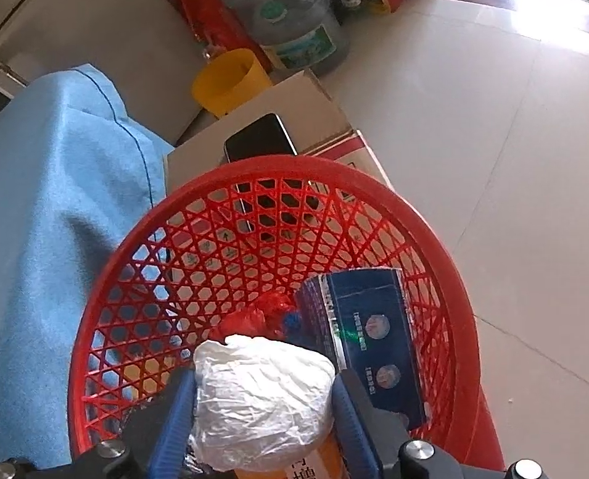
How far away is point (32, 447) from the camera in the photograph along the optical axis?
168mm

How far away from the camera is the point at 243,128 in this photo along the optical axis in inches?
16.70

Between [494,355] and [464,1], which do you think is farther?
[464,1]

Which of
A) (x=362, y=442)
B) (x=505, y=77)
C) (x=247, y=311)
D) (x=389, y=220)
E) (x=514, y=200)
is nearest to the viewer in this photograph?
(x=362, y=442)

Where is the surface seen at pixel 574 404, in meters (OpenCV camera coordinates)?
(0.502, 0.268, 0.483)

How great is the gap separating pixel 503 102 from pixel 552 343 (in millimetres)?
565

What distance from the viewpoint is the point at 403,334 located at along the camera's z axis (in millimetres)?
169

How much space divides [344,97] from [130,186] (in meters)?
0.770

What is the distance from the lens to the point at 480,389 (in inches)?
4.72

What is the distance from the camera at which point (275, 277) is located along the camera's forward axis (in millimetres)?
298

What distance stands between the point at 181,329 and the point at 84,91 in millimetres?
298

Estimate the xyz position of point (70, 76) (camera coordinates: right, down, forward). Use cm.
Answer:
(-26.9, -21.0, 37.9)

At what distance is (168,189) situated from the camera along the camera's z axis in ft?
1.490

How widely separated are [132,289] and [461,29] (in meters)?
1.132

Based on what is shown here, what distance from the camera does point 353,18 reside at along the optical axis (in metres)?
1.118

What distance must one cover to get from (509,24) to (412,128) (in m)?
0.527

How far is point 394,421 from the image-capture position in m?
0.088

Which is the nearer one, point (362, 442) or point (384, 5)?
point (362, 442)

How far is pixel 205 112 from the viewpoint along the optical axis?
1194 mm

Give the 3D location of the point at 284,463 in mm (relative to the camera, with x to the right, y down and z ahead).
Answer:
(-2, 69, 103)

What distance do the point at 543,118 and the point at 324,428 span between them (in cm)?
91.4

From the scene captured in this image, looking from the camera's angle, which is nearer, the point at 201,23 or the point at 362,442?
the point at 362,442

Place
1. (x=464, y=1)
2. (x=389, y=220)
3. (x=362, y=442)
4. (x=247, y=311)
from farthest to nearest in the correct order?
1. (x=464, y=1)
2. (x=247, y=311)
3. (x=389, y=220)
4. (x=362, y=442)
